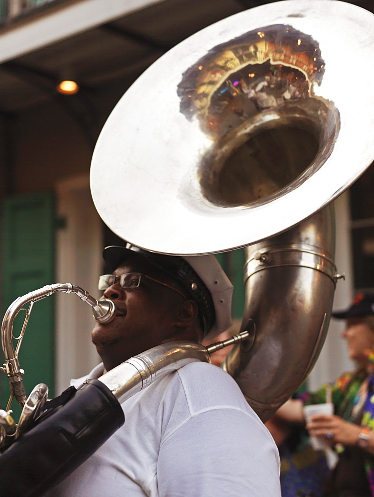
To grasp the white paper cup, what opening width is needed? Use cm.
About 7 centimeters across.
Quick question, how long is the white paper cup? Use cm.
My estimate is 12 centimeters.
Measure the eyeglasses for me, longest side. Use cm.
I'd guess 16 centimeters.
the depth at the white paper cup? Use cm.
That's 271 centimeters.
